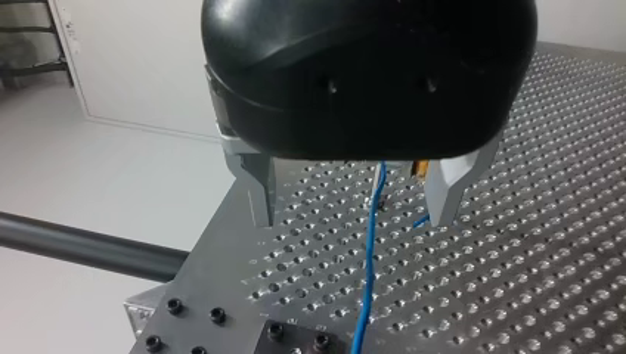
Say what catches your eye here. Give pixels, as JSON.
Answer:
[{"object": "blue cable", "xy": [368, 251]}]

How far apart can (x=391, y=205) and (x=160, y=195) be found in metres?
1.166

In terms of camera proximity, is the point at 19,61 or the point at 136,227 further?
the point at 19,61

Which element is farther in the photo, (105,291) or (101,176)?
(101,176)

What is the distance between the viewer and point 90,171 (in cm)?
149.3

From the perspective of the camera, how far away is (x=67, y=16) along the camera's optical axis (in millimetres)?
1464

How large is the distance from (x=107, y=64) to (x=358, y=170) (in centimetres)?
140.1

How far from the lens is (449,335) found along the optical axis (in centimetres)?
30.4

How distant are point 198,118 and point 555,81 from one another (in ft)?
4.041

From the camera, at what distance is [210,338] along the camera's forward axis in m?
0.290

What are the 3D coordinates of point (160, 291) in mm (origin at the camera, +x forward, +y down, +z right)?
(336, 75, -118)

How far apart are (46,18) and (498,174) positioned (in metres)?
1.889

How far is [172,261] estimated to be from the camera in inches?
14.80

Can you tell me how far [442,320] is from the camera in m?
0.314

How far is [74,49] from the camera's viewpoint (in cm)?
153.9

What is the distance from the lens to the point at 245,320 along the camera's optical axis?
0.303m

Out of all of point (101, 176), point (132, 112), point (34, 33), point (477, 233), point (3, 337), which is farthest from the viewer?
point (34, 33)

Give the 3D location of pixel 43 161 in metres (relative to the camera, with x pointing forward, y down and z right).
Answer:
(1.521, -0.099, -0.927)
